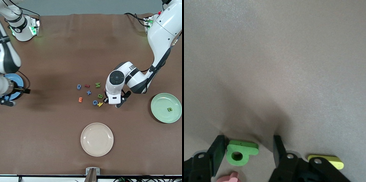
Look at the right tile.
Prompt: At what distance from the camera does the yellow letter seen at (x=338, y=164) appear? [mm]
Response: 146 mm

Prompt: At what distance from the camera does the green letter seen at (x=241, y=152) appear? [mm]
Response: 149 mm

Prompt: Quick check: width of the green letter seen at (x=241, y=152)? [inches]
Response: 1.1 in

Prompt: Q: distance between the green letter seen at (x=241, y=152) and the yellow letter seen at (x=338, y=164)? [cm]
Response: 9.8 cm

